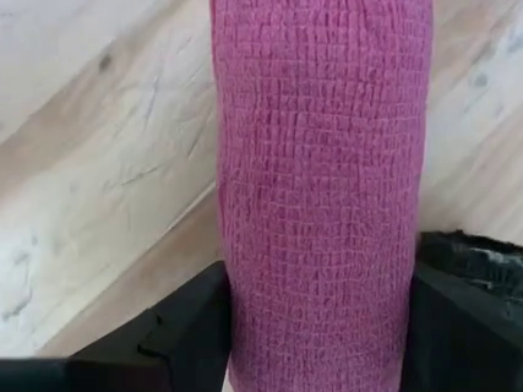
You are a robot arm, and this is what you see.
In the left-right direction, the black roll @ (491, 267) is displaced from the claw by 2 in right.
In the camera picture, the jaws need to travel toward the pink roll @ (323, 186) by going up.
